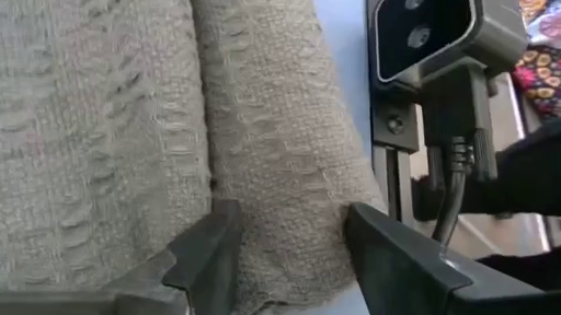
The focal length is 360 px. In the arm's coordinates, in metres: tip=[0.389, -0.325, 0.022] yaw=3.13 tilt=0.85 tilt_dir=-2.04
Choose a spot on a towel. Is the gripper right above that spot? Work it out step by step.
Towel: pixel (288, 254)
Going straight down, the gripper lands at: (292, 220)
Gap right in the image ≈ -0.002 m
Gap up in the image ≈ -0.010 m
Image right, in the arm's axes = (cos(yaw), sin(yaw)) = (cos(3.13), sin(3.13)) = (-1.000, 0.012)
Image up, in the arm's axes = (-sin(yaw), cos(yaw)) = (-0.012, -1.000)
Move = gap right × image right + gap up × image up = -0.002 × (-1.000, 0.012) + (-0.010) × (-0.012, -1.000) = (0.002, 0.010) m
Target = tip + move = (0.389, -0.325) + (0.002, 0.010) = (0.391, -0.315) m
Length of the move = √(0.002² + 0.010²) = 0.010 m
Lined up (within 0.02 m)? 0.010 < 0.02, so yes
